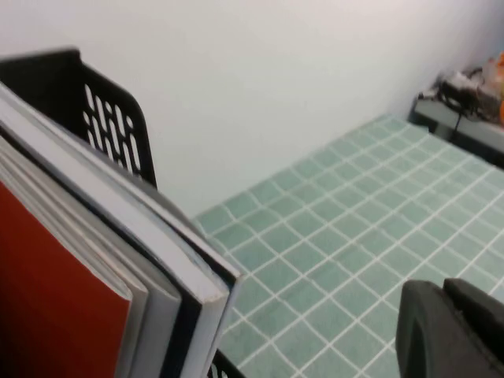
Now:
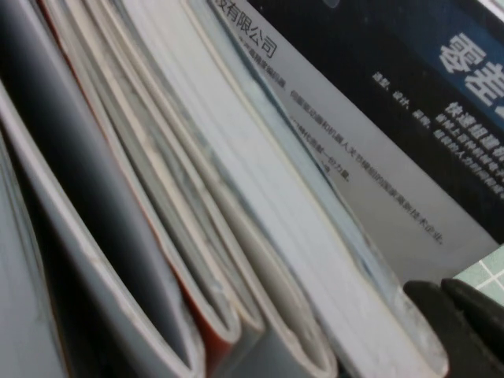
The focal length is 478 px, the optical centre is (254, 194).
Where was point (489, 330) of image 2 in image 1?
on the gripper
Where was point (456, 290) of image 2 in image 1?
on the gripper
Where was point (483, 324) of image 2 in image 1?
on the gripper
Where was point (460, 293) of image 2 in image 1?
on the gripper
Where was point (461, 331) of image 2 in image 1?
on the gripper
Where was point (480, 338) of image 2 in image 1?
on the gripper
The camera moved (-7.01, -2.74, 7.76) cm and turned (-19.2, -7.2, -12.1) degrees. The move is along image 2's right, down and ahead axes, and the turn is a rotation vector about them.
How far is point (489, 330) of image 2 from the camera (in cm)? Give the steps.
Match in image 1: it moves with the camera, so can't triangulate
Depth by eye: about 9.1 cm
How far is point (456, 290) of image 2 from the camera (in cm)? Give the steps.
Match in image 1: it moves with the camera, so can't triangulate
Depth by eye: about 10.6 cm
